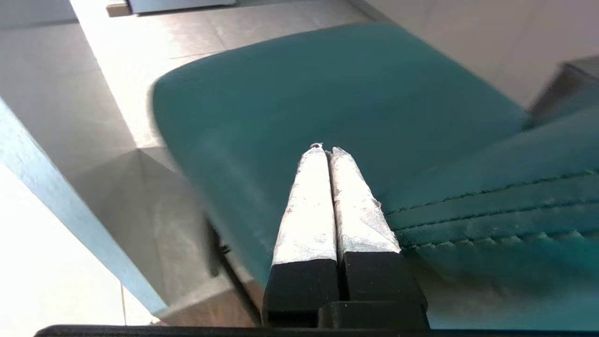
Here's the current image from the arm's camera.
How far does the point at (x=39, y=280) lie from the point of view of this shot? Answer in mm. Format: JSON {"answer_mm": 770}
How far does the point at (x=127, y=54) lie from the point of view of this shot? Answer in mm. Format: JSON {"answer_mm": 1445}
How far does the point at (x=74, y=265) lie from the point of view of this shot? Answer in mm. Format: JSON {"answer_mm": 806}
